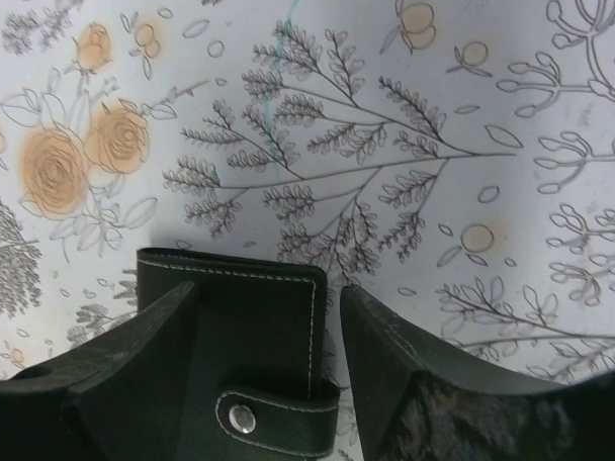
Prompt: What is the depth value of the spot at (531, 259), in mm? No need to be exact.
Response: ~135 mm

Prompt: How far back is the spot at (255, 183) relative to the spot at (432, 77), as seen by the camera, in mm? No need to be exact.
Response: ~22 mm

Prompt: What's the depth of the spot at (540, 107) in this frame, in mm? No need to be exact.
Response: ~129 mm

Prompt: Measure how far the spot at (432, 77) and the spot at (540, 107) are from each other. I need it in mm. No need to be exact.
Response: ~31 mm

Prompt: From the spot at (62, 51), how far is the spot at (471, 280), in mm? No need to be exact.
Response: ~182 mm

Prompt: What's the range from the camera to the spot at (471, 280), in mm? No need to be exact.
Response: ~141 mm

